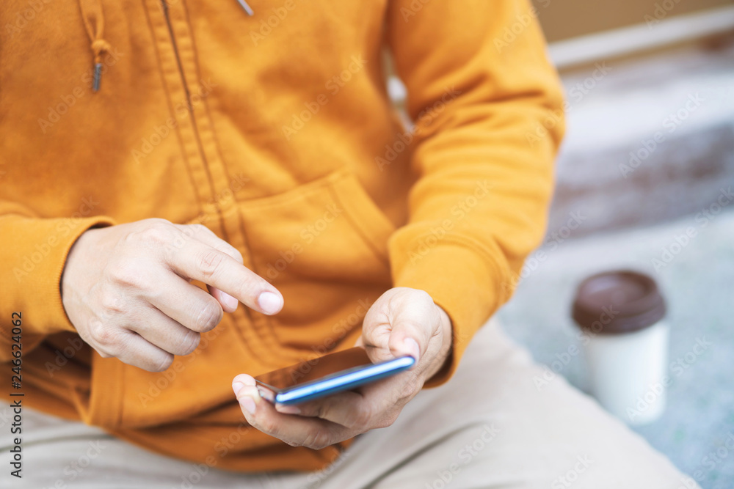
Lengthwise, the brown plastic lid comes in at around 3.7 in.
